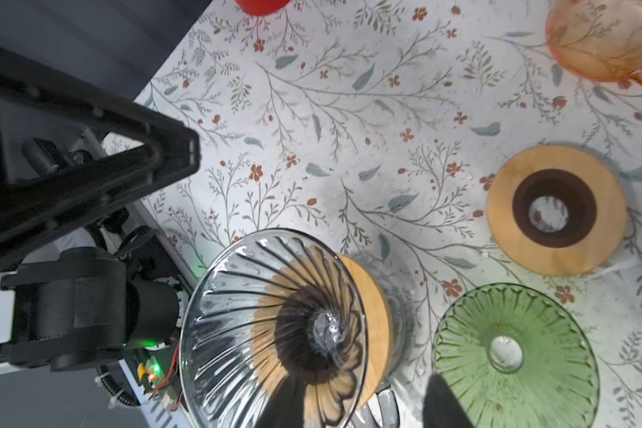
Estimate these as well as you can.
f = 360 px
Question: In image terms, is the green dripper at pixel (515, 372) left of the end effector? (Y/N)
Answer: N.

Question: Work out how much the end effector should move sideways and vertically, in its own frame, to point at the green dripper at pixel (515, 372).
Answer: The gripper should go 12.0 cm right and 15.5 cm down.

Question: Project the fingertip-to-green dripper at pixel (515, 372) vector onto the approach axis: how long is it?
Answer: It's 12.5 cm.

